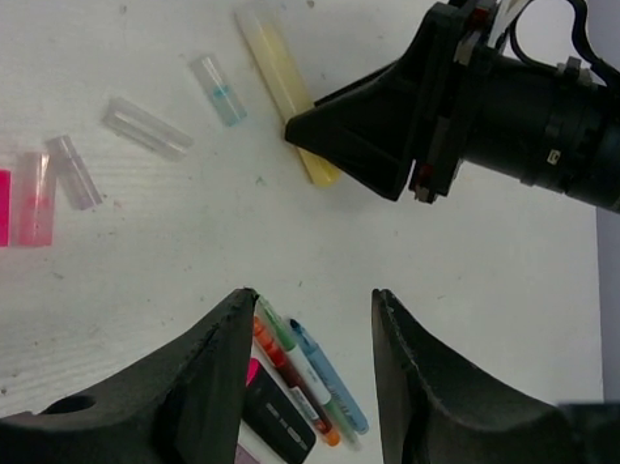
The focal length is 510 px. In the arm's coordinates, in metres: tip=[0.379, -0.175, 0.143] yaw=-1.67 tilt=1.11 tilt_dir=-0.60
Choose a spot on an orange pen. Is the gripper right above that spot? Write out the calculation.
Orange pen: pixel (284, 367)
Going straight down, the gripper lands at: (131, 277)
Error right in the picture ≈ 0.090 m
Error up in the picture ≈ -0.055 m
Picture right, in the arm's axes = (cos(yaw), sin(yaw)) = (cos(-1.67), sin(-1.67)) = (-0.099, -0.995)
Picture up, in the arm's axes = (-sin(yaw), cos(yaw)) = (0.995, -0.099)
Move = error right * picture right + error up * picture up = 0.090 * (-0.099, -0.995) + (-0.055) * (0.995, -0.099) = (-0.064, -0.084) m
Goal = tip + move = (0.379, -0.175) + (-0.064, -0.084) = (0.315, -0.259) m
Distance to move = sqrt((-0.064)^2 + (-0.084)^2) = 0.106 m
Lined up (within 0.02 m)? 0.106 >= 0.02, so no
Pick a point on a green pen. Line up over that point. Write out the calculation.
Green pen: pixel (264, 311)
Going straight down, the gripper lands at: (131, 277)
Error right in the picture ≈ 0.077 m
Error up in the picture ≈ -0.022 m
Picture right, in the arm's axes = (cos(yaw), sin(yaw)) = (cos(-1.67), sin(-1.67)) = (-0.099, -0.995)
Picture up, in the arm's axes = (-sin(yaw), cos(yaw)) = (0.995, -0.099)
Move = error right * picture right + error up * picture up = 0.077 * (-0.099, -0.995) + (-0.022) * (0.995, -0.099) = (-0.030, -0.074) m
Goal = tip + move = (0.379, -0.175) + (-0.030, -0.074) = (0.349, -0.249) m
Distance to move = sqrt((-0.030)^2 + (-0.074)^2) = 0.080 m
Lined up to begin with (within 0.02 m)? 0.080 >= 0.02, so no
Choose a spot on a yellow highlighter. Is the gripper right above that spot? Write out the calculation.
Yellow highlighter: pixel (255, 20)
Going straight down, the gripper lands at: (131, 277)
Error right in the picture ≈ 0.068 m
Error up in the picture ≈ 0.148 m
Picture right, in the arm's axes = (cos(yaw), sin(yaw)) = (cos(-1.67), sin(-1.67)) = (-0.099, -0.995)
Picture up, in the arm's axes = (-sin(yaw), cos(yaw)) = (0.995, -0.099)
Move = error right * picture right + error up * picture up = 0.068 * (-0.099, -0.995) + 0.148 * (0.995, -0.099) = (0.141, -0.082) m
Goal = tip + move = (0.379, -0.175) + (0.141, -0.082) = (0.520, -0.257) m
Distance to move = sqrt(0.141^2 + (-0.082)^2) = 0.163 m
Lined up (within 0.02 m)? 0.163 >= 0.02, so no
